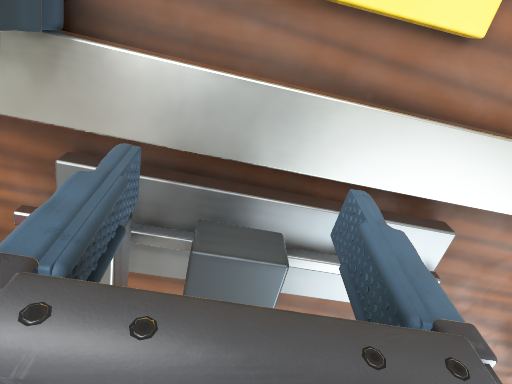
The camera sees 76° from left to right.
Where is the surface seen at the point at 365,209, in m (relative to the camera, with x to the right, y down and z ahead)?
(0.046, 0.007, 0.138)

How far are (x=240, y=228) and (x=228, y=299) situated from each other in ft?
0.12

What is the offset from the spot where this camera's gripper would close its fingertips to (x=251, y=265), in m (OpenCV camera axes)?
(0.004, 0.035, 0.008)

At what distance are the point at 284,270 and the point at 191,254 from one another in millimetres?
47

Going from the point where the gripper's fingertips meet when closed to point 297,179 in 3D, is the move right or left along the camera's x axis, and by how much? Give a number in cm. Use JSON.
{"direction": "right", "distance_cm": 3.4}

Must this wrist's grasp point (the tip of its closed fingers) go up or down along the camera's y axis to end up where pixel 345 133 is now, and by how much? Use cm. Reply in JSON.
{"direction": "up", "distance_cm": 3.6}

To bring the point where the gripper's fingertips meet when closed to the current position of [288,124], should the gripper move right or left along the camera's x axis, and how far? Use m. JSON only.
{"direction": "right", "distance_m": 0.025}

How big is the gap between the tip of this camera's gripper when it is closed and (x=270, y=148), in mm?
53

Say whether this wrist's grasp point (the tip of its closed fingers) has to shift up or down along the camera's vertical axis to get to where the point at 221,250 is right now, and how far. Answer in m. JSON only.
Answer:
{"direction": "down", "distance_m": 0.028}

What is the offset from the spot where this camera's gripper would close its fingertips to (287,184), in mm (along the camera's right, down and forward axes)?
(27, -6, 70)

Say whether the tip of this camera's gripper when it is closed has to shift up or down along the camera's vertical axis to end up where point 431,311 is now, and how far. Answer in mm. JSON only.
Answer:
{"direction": "down", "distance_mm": 32}

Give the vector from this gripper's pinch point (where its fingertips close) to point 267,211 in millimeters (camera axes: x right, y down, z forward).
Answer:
(13, 11, 55)

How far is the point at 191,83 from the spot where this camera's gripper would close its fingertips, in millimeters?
71

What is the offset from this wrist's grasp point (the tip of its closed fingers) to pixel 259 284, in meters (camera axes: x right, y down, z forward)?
(0.008, 0.046, 0.014)

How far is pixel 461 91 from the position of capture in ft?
0.66

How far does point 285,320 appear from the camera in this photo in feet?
0.21

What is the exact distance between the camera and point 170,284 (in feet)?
0.85

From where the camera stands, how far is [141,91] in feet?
0.58

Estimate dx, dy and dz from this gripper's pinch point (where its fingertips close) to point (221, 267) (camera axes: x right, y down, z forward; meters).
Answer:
(-0.011, 0.036, 0.008)

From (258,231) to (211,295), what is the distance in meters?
0.04
